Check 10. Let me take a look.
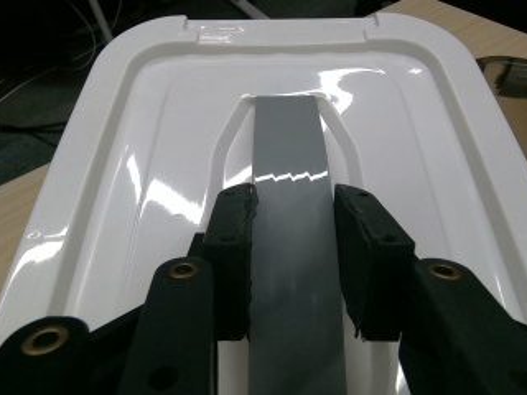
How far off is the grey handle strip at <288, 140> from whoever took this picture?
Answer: ~11.3 cm
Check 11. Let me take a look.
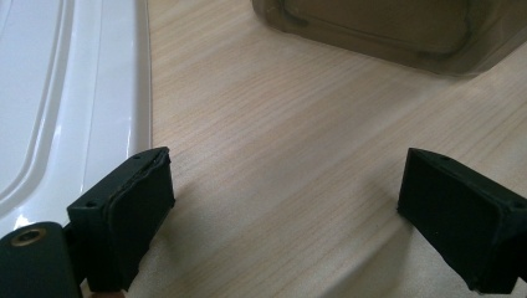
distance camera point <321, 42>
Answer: ~14.1 cm
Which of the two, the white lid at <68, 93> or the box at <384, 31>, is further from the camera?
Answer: The box
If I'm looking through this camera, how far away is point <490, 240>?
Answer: ~6.2 cm
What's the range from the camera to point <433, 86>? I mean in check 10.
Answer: ~15.2 cm
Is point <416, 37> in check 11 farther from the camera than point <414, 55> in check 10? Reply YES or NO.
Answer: NO
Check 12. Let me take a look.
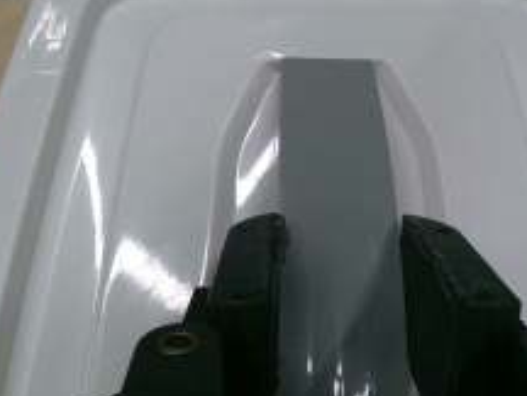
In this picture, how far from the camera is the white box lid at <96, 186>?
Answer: ~12.0 cm
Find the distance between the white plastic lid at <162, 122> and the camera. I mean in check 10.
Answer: ~13.2 cm
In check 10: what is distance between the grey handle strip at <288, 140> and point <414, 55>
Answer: ~9.2 cm
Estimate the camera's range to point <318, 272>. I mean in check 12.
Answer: ~9.6 cm
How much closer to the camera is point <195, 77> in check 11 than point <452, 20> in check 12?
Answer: 3.4 cm
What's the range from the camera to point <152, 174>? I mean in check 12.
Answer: ~12.4 cm
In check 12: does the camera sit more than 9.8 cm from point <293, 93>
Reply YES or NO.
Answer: YES
